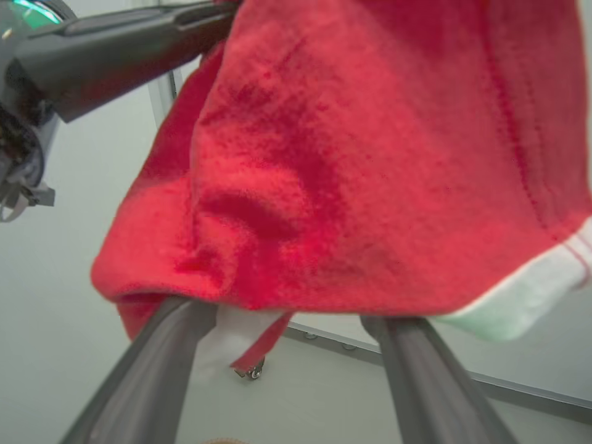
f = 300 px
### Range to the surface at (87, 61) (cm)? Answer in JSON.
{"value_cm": 9.7}

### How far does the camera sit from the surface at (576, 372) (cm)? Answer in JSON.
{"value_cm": 56.1}

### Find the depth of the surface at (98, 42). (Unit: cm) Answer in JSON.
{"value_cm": 9.7}

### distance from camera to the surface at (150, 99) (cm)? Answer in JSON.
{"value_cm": 57.8}

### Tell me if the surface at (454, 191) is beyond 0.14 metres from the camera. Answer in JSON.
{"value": false}

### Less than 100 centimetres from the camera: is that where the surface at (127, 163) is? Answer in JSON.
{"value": true}

